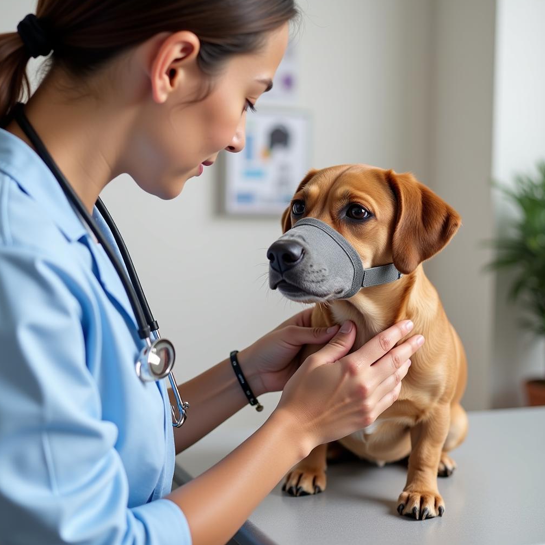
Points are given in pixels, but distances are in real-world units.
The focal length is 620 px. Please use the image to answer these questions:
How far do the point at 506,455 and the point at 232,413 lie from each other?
0.60 metres

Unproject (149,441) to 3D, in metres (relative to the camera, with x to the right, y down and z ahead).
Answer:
(-0.15, 0.21, 0.77)

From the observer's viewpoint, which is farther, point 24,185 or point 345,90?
point 345,90

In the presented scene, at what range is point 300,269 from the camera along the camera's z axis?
1005mm

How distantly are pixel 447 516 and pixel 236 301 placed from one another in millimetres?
2472

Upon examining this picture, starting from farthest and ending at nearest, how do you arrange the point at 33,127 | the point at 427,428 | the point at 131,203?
the point at 131,203 > the point at 427,428 > the point at 33,127

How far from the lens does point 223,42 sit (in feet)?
2.52

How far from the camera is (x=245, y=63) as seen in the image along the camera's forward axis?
2.65ft

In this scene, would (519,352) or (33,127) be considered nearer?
(33,127)

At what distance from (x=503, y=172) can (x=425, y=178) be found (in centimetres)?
62

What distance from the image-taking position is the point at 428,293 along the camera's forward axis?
1.21 meters

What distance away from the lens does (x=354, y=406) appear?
939mm

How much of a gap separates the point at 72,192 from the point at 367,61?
3.24 m

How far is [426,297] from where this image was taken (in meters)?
1.20

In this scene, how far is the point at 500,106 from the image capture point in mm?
3329

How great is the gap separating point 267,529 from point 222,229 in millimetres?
2538

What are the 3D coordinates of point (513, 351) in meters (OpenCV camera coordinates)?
(1.34, 0.44, 3.44)

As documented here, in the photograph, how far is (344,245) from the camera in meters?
1.08

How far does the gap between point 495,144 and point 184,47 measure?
2946 mm

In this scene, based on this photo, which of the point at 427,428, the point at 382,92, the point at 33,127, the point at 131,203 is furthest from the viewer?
the point at 382,92

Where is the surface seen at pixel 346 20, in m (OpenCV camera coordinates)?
(0.43, -1.46, 3.58)

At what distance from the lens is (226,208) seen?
11.0 feet

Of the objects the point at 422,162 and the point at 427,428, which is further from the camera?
the point at 422,162
